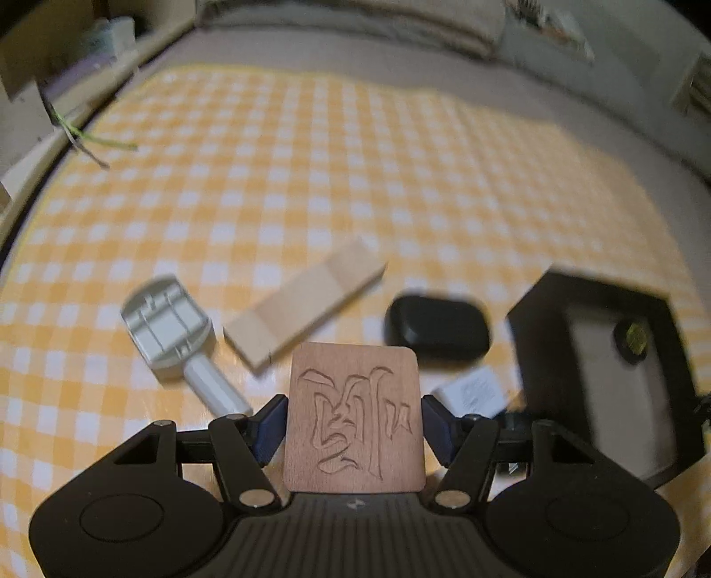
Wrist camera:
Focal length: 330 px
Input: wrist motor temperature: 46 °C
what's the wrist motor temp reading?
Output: 46 °C
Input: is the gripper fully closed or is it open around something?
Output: It's open partway, with its fingers on either side of a carved square block.
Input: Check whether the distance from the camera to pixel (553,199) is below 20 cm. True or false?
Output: false
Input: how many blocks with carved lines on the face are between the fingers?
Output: one
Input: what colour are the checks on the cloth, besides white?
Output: yellow-orange
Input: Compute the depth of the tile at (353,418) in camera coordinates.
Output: Roughly 12.2 cm from the viewpoint.
